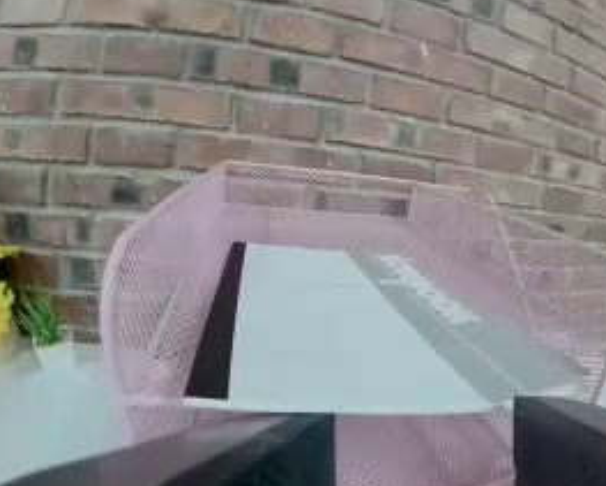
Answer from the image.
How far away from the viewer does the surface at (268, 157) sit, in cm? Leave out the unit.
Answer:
46.8
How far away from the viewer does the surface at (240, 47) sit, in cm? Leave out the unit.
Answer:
42.2
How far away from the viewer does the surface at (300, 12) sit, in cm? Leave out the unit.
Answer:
41.3
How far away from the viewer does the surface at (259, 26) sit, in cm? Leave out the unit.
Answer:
41.6
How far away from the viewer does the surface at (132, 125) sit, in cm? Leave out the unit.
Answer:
44.1
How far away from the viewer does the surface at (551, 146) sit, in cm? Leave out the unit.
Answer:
49.0
